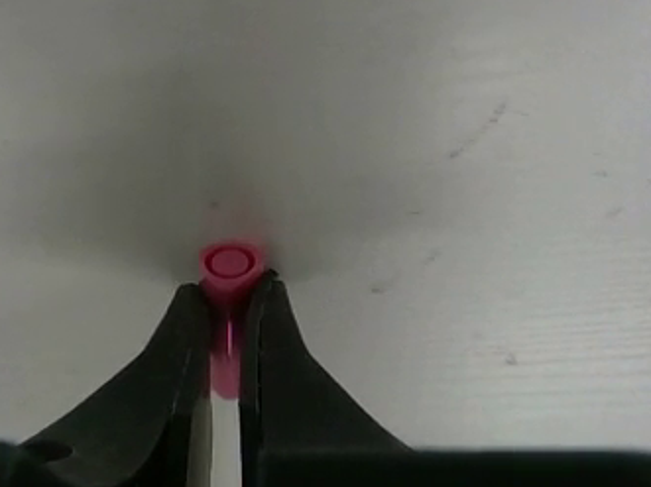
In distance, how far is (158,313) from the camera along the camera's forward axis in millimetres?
161

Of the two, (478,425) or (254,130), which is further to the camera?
(478,425)

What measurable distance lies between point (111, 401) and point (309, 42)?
63 millimetres

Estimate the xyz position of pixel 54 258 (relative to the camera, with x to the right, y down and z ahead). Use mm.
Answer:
(-54, 3, 153)

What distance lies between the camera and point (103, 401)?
0.291 ft

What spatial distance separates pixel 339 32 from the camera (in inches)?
4.71

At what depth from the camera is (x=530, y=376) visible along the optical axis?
0.548 feet

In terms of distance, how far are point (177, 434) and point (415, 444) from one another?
4.47 inches

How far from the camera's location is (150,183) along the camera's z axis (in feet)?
0.458

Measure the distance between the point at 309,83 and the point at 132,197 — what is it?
0.041 m

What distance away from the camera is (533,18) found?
0.117m

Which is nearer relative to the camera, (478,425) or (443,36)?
(443,36)

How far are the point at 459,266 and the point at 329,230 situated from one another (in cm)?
2.5

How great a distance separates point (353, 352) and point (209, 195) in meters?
0.048

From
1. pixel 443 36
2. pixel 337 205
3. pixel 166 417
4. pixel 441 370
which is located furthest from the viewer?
pixel 441 370

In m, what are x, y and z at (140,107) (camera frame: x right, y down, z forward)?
(-0.031, -0.023, 0.130)

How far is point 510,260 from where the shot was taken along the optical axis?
147 mm

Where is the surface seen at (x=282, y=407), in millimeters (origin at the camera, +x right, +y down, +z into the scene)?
(-5, 18, 87)

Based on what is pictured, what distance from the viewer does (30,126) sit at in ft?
0.436

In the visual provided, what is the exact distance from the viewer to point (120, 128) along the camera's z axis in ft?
0.434

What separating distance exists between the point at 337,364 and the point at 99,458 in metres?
0.100

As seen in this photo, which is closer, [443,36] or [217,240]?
[443,36]

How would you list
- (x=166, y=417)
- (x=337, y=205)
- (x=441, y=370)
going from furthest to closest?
1. (x=441, y=370)
2. (x=337, y=205)
3. (x=166, y=417)
